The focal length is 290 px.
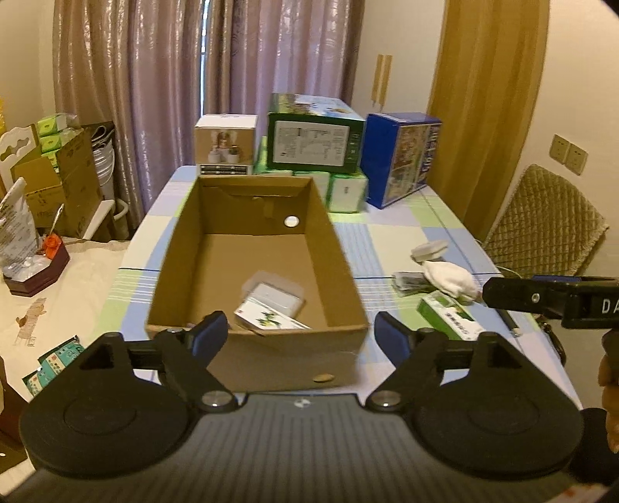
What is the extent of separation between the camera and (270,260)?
0.521 metres

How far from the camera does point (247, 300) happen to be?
406mm

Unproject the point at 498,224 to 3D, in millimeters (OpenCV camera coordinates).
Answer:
(792, -84, 971)

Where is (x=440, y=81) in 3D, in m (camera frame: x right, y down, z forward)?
(0.425, -0.504, 0.711)

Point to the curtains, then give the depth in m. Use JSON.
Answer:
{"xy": [171, 77], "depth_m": 1.264}

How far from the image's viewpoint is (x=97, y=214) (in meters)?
1.146

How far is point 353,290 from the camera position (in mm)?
310

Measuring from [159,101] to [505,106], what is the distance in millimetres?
1670

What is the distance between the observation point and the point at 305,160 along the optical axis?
1.980ft

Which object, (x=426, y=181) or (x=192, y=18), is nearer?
(x=426, y=181)

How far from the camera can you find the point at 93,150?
1119 mm

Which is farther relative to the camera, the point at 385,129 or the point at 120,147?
the point at 120,147

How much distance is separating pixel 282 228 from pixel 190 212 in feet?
0.643

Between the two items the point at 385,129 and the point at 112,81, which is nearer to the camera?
the point at 385,129

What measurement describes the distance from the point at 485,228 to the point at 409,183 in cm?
60.9

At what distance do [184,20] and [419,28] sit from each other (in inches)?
45.44

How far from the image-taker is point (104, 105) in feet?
4.140

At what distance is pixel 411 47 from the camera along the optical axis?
78.6 centimetres
